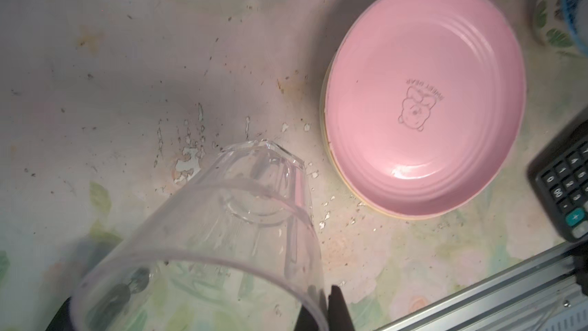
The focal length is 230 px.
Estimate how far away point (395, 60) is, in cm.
22.7
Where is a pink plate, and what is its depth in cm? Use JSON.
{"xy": [425, 92], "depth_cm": 23.9}
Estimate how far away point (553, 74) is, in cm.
28.8
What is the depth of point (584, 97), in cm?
29.8
